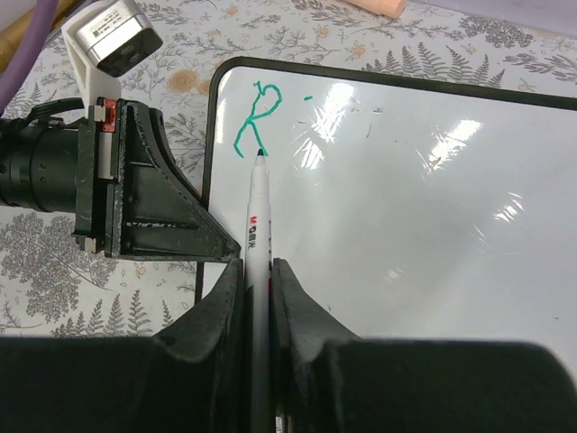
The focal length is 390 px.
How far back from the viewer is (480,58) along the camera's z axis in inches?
17.74

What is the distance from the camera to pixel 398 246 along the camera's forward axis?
0.24 meters

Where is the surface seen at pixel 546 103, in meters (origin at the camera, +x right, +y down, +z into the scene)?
(0.132, -0.058, 0.209)

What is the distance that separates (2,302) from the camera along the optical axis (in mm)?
363

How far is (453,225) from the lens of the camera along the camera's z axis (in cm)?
23.3

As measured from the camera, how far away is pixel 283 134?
24.1cm

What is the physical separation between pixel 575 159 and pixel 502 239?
0.05 meters

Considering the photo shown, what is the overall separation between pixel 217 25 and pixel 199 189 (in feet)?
0.86

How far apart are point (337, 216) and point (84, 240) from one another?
157 millimetres

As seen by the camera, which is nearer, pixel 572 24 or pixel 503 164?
pixel 503 164

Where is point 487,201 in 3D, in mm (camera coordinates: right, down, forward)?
(111, -8, 225)

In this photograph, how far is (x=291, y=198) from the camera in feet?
0.83

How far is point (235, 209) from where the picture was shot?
0.26m

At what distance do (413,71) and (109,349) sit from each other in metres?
0.48

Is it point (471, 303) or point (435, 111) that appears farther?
point (471, 303)

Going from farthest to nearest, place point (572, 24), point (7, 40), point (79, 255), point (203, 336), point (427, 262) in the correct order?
point (7, 40)
point (572, 24)
point (79, 255)
point (427, 262)
point (203, 336)

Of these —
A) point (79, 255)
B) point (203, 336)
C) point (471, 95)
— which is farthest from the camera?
point (79, 255)

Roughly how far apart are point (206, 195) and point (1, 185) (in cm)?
12.9

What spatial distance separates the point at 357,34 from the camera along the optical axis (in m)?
0.49

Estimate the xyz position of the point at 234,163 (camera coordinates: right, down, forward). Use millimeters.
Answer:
(-35, -34, 253)

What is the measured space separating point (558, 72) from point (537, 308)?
31.4 centimetres

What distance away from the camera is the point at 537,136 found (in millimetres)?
213

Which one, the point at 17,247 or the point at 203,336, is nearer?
the point at 203,336
